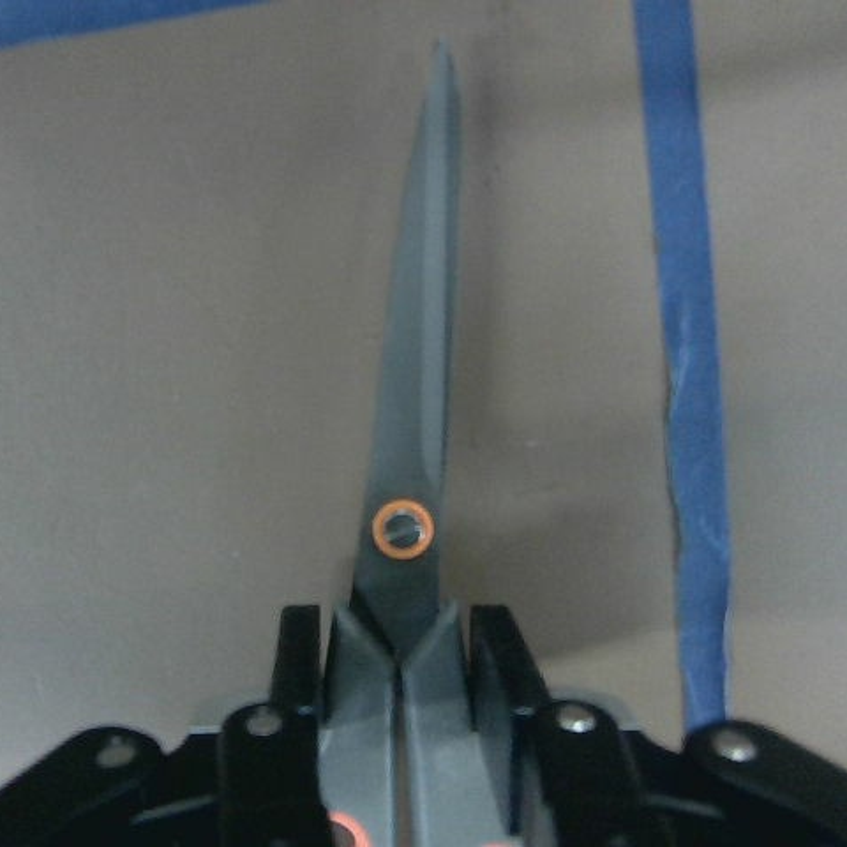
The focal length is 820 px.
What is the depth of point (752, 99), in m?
0.147
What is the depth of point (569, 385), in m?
0.158
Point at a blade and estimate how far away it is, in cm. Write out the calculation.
Position in the image: (394, 592)
Edges: (389, 643), (457, 99)
Span in pixels = √((457 - 389)² + (643 - 99)²) = 548 px
True span ≈ 10.0 cm
Distance = focal length × true span / span in pixels = 820 × 10.0 / 548 = 15.0 cm
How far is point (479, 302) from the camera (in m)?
0.155
